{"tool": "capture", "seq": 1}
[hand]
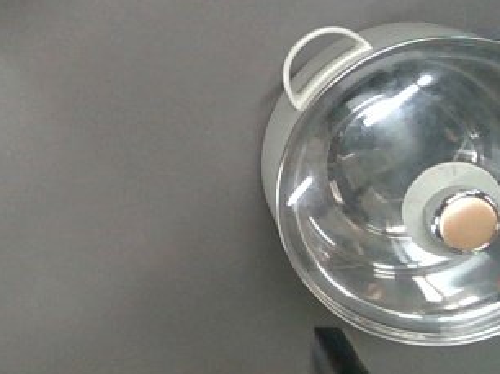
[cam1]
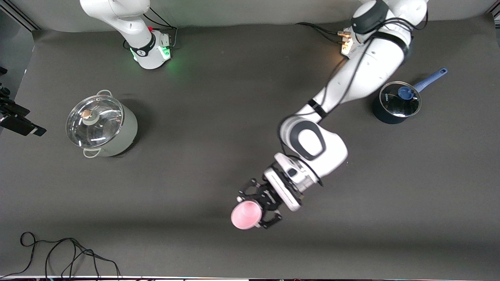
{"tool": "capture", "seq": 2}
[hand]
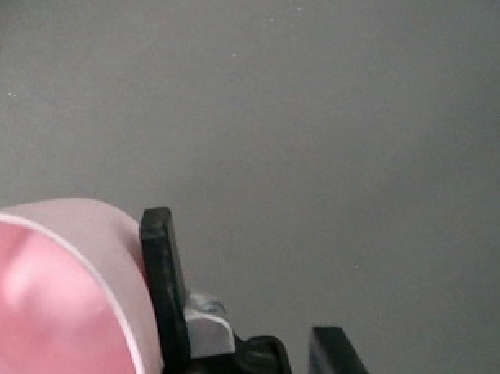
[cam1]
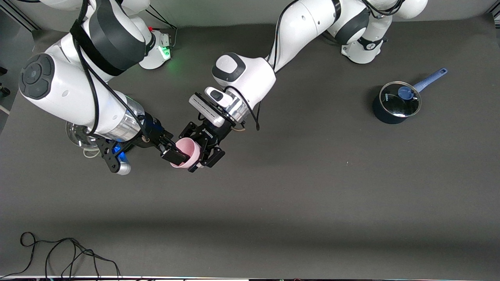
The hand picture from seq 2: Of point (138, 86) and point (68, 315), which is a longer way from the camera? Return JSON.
{"estimate": "point (138, 86)"}
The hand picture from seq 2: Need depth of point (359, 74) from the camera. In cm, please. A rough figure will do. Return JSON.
{"estimate_cm": 53}
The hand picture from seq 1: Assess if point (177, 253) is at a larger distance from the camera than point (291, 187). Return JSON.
{"estimate": true}
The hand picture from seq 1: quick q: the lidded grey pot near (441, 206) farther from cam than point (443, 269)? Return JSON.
{"estimate": false}
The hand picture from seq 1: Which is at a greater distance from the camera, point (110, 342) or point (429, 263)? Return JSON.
{"estimate": "point (110, 342)"}
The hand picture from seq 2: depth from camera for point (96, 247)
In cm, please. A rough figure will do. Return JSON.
{"estimate_cm": 16}
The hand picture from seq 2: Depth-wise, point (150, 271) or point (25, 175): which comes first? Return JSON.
{"estimate": "point (150, 271)"}
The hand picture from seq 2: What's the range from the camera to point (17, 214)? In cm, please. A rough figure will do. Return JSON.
{"estimate_cm": 16}
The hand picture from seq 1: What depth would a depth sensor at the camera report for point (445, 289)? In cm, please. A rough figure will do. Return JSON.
{"estimate_cm": 54}
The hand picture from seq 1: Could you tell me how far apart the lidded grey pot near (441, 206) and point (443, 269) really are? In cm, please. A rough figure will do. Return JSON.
{"estimate_cm": 11}
